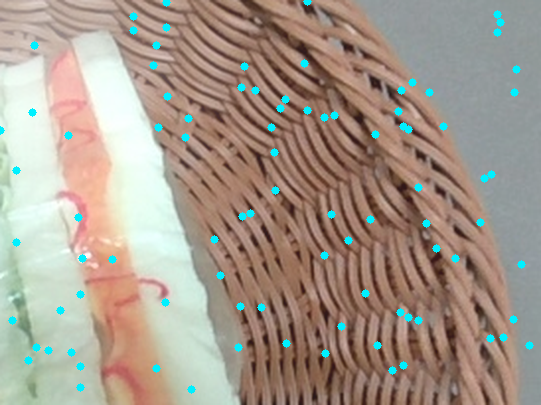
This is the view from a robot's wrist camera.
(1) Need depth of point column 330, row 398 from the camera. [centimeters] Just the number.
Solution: 23.8
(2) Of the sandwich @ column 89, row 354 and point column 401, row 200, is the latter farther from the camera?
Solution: yes
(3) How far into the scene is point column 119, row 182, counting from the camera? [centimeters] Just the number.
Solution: 16.3
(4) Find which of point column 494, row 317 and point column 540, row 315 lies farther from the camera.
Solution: point column 540, row 315
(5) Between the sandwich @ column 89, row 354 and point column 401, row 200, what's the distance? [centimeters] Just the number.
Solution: 9.6
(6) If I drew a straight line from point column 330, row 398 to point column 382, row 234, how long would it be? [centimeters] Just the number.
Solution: 6.0
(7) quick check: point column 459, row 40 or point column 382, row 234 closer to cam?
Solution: point column 382, row 234
